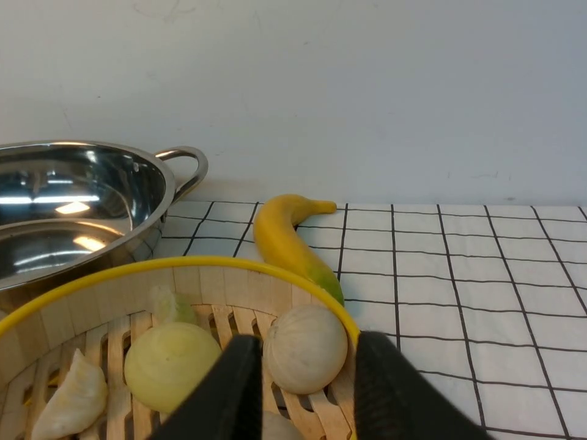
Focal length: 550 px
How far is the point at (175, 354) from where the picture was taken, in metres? about 0.301 m
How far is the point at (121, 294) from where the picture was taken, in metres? about 0.379 m
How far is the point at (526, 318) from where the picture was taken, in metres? about 0.417 m
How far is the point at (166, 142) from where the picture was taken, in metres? about 0.585 m
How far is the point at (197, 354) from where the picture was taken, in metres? about 0.306 m
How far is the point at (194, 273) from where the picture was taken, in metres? about 0.387 m
